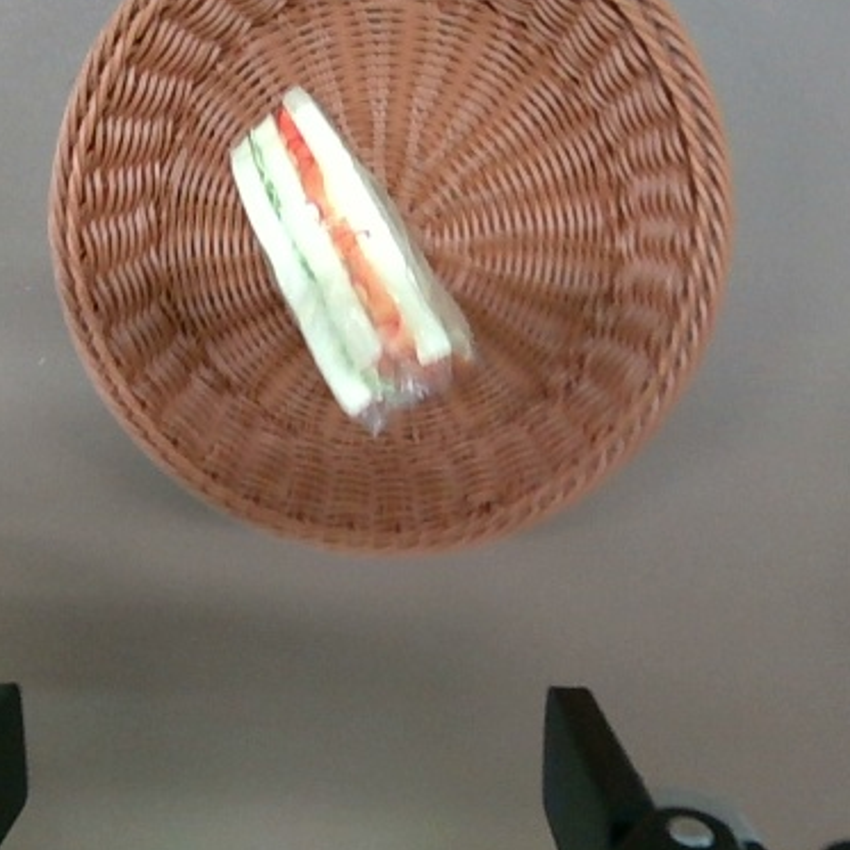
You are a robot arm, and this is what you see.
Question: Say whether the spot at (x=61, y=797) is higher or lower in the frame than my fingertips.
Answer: lower

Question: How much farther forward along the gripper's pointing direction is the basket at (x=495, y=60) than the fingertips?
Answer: 26.3 centimetres

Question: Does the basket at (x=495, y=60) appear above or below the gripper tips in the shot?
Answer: above

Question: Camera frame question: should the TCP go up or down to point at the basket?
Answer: up

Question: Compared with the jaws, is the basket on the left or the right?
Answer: right

